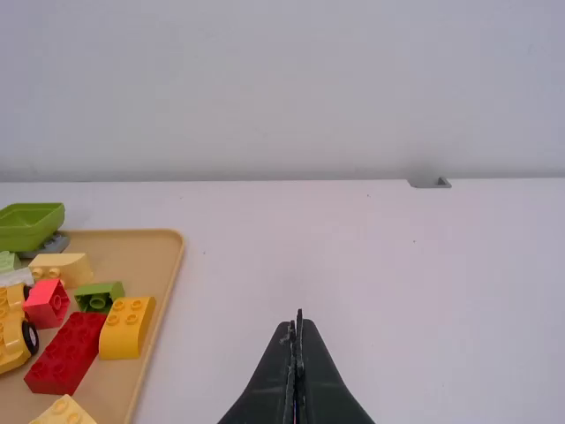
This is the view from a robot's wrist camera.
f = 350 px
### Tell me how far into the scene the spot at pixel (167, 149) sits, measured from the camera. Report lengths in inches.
21.9 in

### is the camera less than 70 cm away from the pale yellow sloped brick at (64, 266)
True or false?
true

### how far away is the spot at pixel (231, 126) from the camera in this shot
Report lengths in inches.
21.3 in

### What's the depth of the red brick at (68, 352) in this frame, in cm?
27.1 cm

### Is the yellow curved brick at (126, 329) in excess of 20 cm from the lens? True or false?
true

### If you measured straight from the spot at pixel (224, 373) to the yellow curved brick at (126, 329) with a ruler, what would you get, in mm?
91 mm

